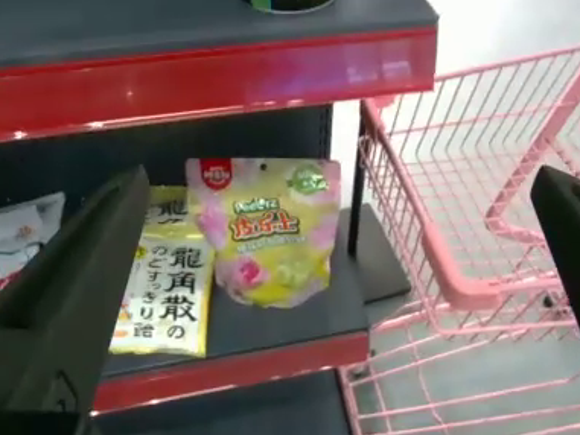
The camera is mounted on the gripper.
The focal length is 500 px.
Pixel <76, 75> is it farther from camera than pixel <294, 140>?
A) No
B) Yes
A
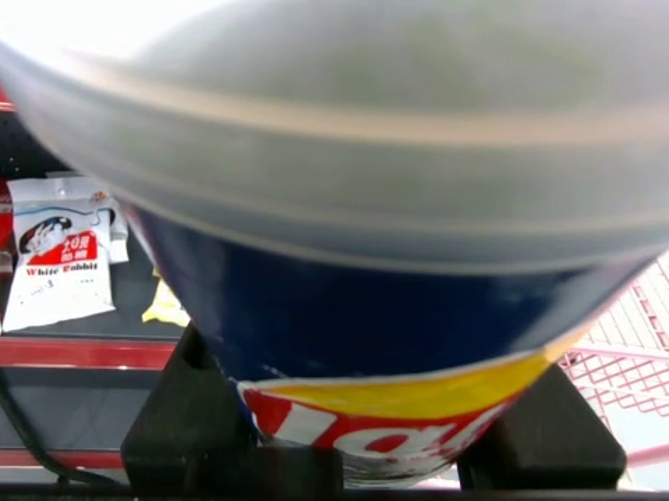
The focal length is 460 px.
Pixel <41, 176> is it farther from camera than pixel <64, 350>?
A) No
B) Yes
B
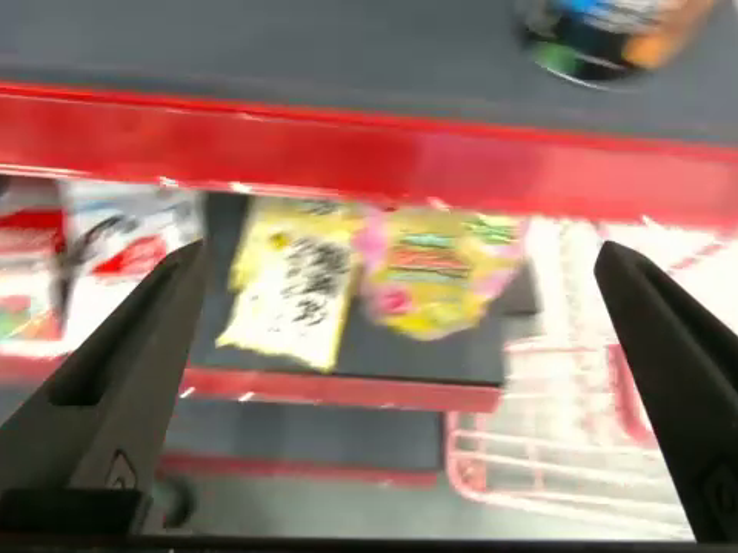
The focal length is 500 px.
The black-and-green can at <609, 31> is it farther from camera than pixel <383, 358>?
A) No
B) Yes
A
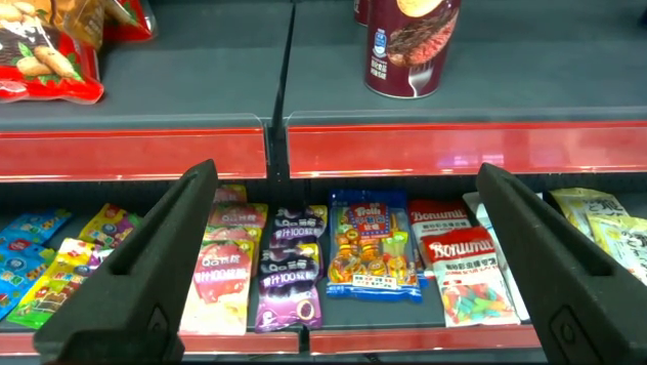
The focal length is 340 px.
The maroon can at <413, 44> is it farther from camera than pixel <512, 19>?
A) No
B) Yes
A
